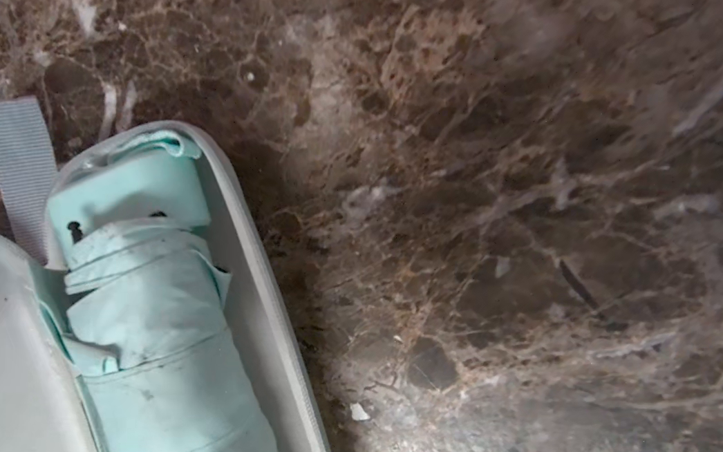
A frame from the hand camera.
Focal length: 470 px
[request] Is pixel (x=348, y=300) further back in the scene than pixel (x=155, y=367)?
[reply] Yes.
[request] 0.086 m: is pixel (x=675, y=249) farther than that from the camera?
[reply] Yes.
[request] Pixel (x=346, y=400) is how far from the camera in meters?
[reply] Depth: 0.162 m.
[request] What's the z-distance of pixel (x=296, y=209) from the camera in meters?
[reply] I'd say 0.162 m.
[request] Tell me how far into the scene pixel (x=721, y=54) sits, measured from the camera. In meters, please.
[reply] Somewhere near 0.143 m.
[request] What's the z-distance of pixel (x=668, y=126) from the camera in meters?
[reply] Depth: 0.144 m.
